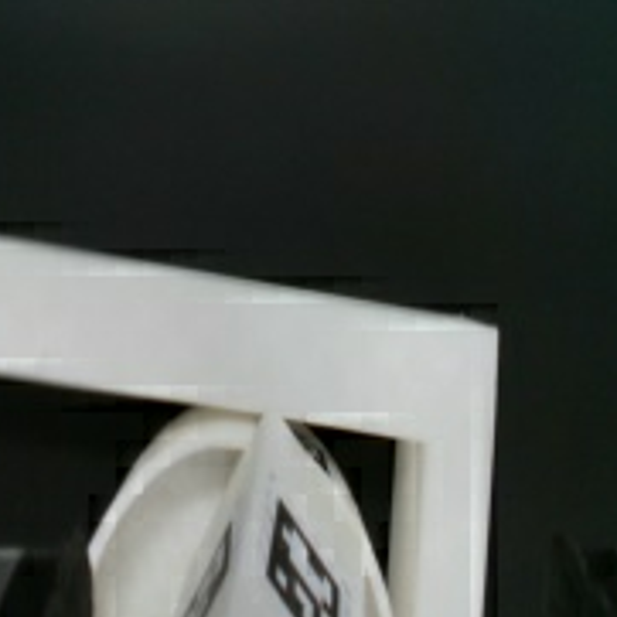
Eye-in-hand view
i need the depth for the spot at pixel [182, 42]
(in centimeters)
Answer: Approximately 17.5 cm.
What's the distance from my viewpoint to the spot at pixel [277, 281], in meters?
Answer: About 0.181 m.
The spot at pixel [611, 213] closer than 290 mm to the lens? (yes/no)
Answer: yes
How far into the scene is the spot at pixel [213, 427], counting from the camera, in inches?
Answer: Roughly 6.0 in.
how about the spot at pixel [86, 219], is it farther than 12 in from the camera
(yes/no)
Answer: no
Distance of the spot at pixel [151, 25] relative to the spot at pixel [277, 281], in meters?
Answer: Just about 0.063 m.
